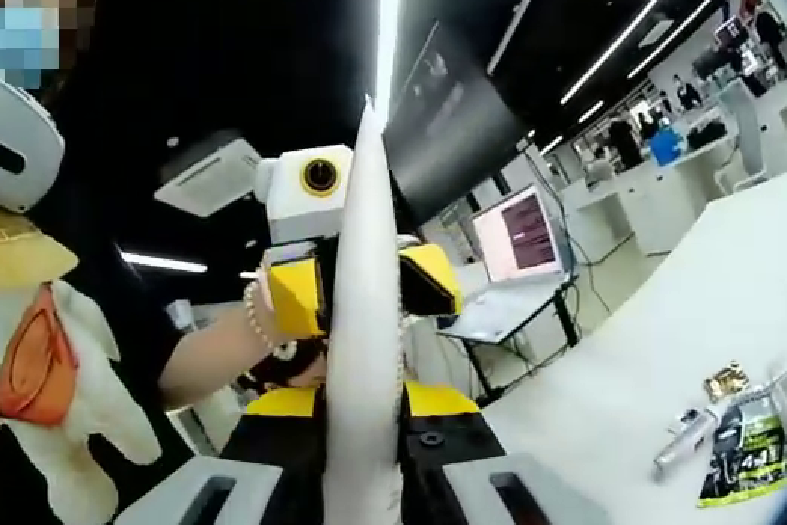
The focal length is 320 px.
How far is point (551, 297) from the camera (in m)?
0.619
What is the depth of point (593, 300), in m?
2.214
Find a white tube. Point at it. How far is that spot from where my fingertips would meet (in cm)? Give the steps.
Where the fingertips would meet: pixel (389, 374), depth ≈ 12.8 cm
White tube: pixel (362, 477), depth ≈ 7.6 cm
Forward = object depth - fingertip depth = 7.6 - 12.8 = -5.2 cm
Right of the fingertips ≈ -1.1 cm
Down from the fingertips ≈ 1.4 cm
Straight-line distance = √(forward² + right² + down²) = √((-5.2)² + (-1.1)² + 1.4²) = 5.5 cm
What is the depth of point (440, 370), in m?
1.865
